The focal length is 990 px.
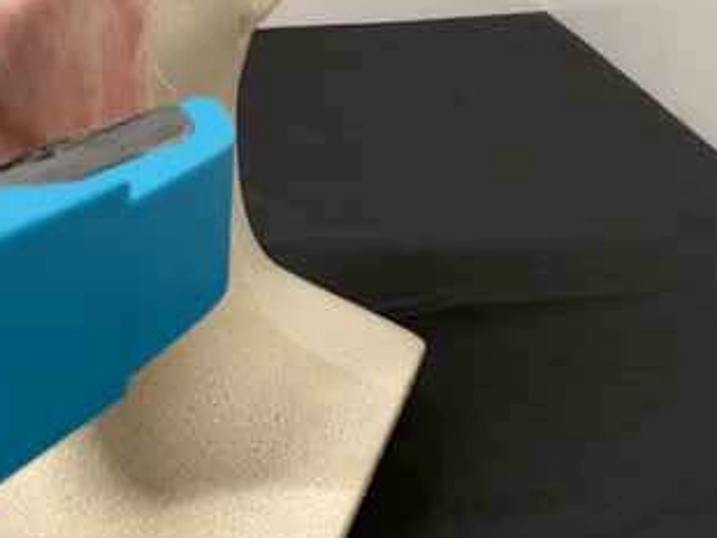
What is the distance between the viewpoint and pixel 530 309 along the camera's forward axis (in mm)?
525

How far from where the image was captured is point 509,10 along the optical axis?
96.7 cm

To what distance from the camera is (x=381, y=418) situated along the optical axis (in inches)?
14.13

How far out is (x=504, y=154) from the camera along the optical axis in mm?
688

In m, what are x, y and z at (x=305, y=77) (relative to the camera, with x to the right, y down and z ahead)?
(-0.045, -0.159, 0.824)

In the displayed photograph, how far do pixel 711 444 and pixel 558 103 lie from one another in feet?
1.250

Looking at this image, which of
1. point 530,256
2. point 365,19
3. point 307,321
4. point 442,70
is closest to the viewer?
point 307,321

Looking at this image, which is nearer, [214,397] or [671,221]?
[214,397]

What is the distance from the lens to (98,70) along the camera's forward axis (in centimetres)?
23.7

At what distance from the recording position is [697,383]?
0.472m

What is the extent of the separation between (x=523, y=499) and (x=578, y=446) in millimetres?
43

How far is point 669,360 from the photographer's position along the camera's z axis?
0.488 meters

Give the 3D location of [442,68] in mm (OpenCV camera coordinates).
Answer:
(67, -165, 832)

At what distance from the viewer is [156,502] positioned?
1.109 feet

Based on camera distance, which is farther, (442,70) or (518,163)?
(442,70)

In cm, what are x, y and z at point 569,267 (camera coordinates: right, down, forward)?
(11.3, -0.1, 55.9)

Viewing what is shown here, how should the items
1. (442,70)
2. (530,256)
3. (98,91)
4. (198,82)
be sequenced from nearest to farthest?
1. (98,91)
2. (198,82)
3. (530,256)
4. (442,70)

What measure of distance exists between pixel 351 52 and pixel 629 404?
1.655 ft

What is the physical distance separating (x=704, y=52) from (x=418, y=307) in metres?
0.312

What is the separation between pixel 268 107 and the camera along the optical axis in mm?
770

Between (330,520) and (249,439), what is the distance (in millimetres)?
39

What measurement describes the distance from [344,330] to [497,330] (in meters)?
0.141

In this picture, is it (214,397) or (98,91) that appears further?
(214,397)
